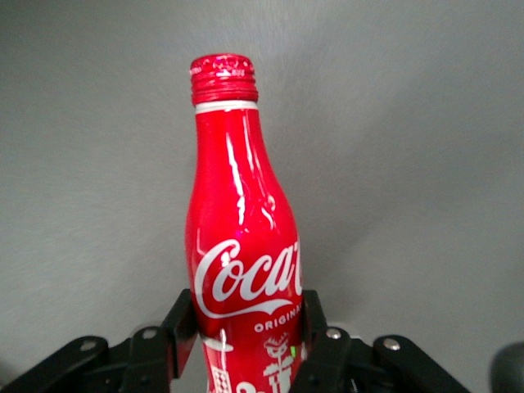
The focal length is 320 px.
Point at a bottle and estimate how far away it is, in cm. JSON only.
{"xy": [241, 269], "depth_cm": 11.7}
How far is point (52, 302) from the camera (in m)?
0.213
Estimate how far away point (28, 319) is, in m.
0.213
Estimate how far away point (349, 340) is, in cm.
10.3
